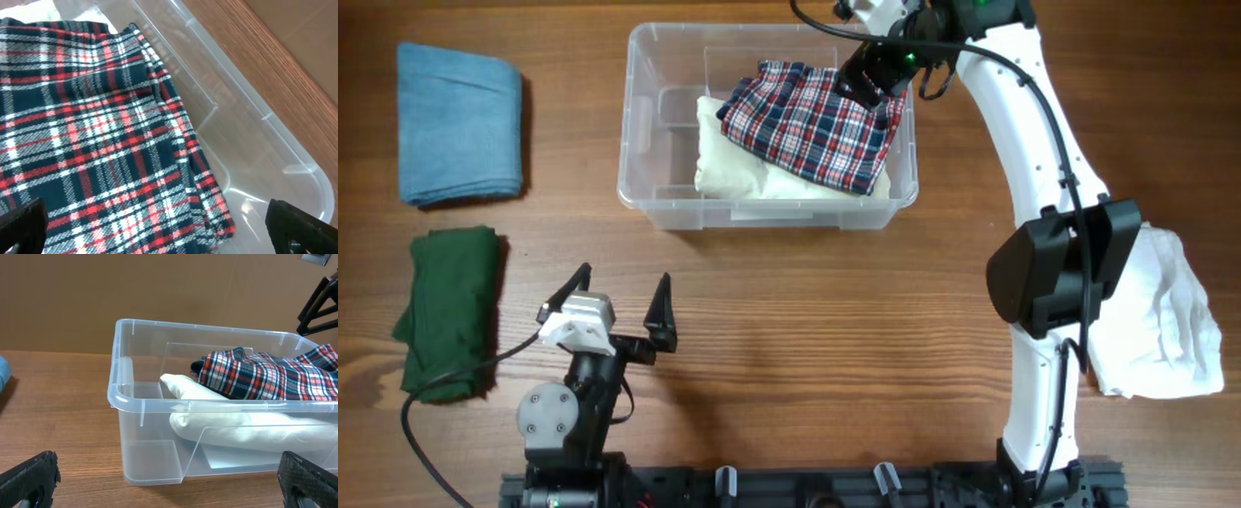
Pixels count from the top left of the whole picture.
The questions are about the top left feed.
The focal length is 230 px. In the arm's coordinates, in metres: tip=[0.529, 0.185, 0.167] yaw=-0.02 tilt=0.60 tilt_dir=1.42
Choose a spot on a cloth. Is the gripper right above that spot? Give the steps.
Cloth: pixel (66, 127)
Where the gripper would land: (153, 189)
Gap right in the picture ≈ -0.064 m
Gap up in the picture ≈ 0.045 m
Picture right, in the arm's axes = (cos(yaw), sin(yaw)) = (cos(-0.02), sin(-0.02)) = (1.000, -0.020)
Picture up, in the arm's axes = (-sin(yaw), cos(yaw)) = (0.020, 1.000)
Move = gap right × picture right + gap up × picture up = -0.064 × (1.000, -0.020) + 0.045 × (0.020, 1.000) = (-0.063, 0.046) m
Target = tip + move = (0.529, 0.185) + (-0.063, 0.046) = (0.466, 0.231) m
Distance to move = √((-0.063)² + 0.046²) = 0.078 m
Lined up (within 0.02 m)? 0.078 ≥ 0.02, so no
